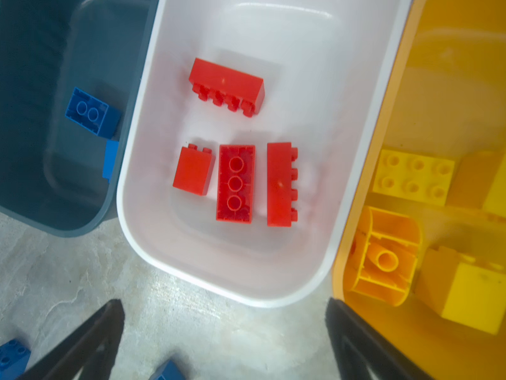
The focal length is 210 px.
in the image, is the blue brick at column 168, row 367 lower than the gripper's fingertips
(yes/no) yes
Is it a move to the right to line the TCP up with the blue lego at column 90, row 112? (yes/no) no
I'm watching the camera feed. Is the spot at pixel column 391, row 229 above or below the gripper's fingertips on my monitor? above
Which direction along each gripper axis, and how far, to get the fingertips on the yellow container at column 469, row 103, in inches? right: 7.7 inches; up: 2.7 inches; forward: 4.5 inches
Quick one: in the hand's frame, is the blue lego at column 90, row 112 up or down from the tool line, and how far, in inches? up: 2.1 inches
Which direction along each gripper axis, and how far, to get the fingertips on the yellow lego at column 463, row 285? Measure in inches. right: 6.3 inches; down: 1.2 inches; forward: 1.5 inches
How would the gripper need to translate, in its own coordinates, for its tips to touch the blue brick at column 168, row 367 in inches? left: 2.3 inches; down: 6.4 inches; forward: 2.3 inches
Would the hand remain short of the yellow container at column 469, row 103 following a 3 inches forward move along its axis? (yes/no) yes
